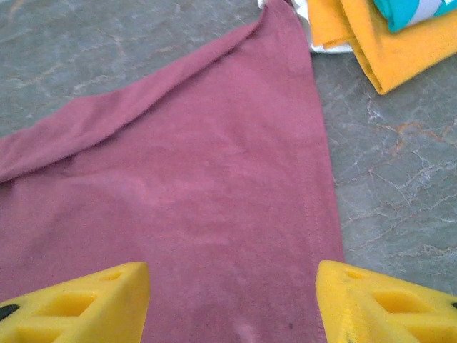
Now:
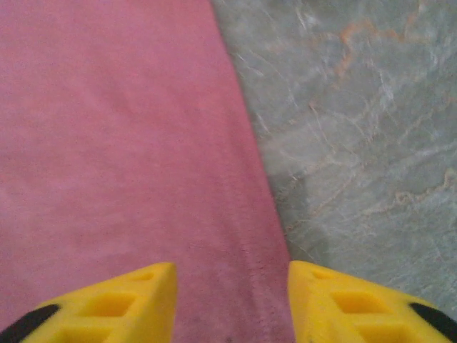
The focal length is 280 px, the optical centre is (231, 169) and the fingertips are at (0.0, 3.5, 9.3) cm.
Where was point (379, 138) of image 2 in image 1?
[416, 203]
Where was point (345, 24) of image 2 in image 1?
[401, 122]
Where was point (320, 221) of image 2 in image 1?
[365, 253]
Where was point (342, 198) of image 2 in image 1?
[383, 240]
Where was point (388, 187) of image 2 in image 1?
[419, 239]
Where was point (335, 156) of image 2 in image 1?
[382, 209]
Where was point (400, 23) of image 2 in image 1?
[439, 129]
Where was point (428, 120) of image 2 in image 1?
[453, 199]
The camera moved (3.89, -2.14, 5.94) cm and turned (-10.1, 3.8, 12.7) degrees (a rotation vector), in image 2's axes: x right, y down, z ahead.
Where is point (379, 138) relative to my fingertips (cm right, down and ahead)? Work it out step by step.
In image 1: (416, 203)
Lens distortion: small
Corrected for the turn = (416, 203) rotated by (10.1, -3.8, -12.7) degrees = (389, 115)
Shift in y = 115 - 138 = -23 px
Pixels from centre = 115 - 169 = -54 px
Depth = (focal length × move down - pixels from centre × move ahead) / shift = (280 × (-2.14) - (-54) × 5.94) / (-23) = (-599.2 - (-320.76)) / (-23) = -278.44 / (-23) = 12.1 cm
Right of the camera = (x - centre x) × depth / focal length = (379 - 231) × 12.1 / 280 = 6.4 cm
Down from the camera = (y - centre y) × depth / focal length = (138 - 169) × 12.1 / 280 = -1.3 cm
From the fingertips = (right, down, depth) - fingertips = (6.4, -1.3, 12.1) - (0.0, 3.5, 9.3) = (6.4, -4.8, 2.8) cm
Between the fingers? no
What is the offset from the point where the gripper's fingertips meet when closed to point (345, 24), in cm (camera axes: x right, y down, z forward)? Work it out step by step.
In image 1: (401, 122)
Lens distortion: small
Corrected for the turn = (401, 122) rotated by (10.1, -3.8, -12.7) degrees = (365, 36)
Shift in x = 365 - 345 = 20 px
Pixels from centre = 365 - 231 = 134 px
Depth = (focal length × move right - pixels from centre × move ahead) / shift = (280 × 3.89 - 134 × 5.94) / 20 = (1089.2 - 795.96) / 20 = 293.24 / 20 = 14.7 cm
Right of the camera = (x - centre x) × depth / focal length = (345 - 231) × 14.7 / 280 = 6.0 cm
Down from the camera = (y - centre y) × depth / focal length = (24 - 169) × 14.7 / 280 = -7.6 cm
From the fingertips = (right, down, depth) - fingertips = (6.0, -7.6, 14.7) - (0.0, 3.5, 9.3) = (6.0, -11.1, 5.4) cm
Between the fingers? no
